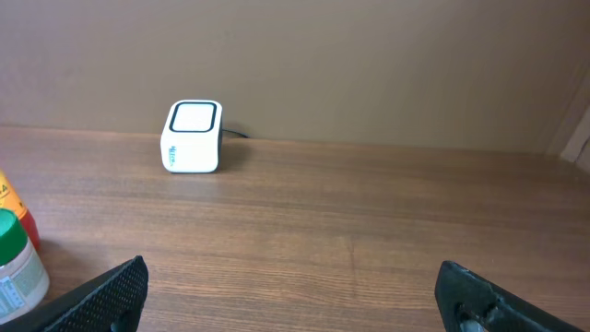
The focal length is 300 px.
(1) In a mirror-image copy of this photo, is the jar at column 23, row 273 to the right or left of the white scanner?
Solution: Right
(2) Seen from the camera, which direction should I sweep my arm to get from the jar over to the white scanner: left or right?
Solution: Right
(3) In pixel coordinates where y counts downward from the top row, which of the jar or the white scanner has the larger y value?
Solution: The jar
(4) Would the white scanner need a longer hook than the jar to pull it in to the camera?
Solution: Yes
